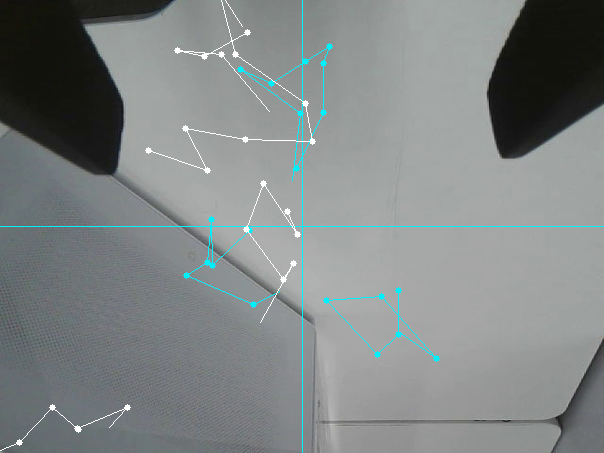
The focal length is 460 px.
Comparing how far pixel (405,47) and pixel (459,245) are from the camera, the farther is pixel (459,245).
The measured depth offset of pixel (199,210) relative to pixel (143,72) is eighty-three millimetres.
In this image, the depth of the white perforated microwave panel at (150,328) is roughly three hundred forty-eight millimetres.
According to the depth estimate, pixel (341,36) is three hundred thirty-four millimetres from the camera.
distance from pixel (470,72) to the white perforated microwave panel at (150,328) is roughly three hundred five millimetres
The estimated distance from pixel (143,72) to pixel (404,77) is one hundred ninety-seven millimetres.
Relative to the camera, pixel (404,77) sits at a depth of three hundred fifty-three millimetres.
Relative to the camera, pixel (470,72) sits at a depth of three hundred forty-nine millimetres.
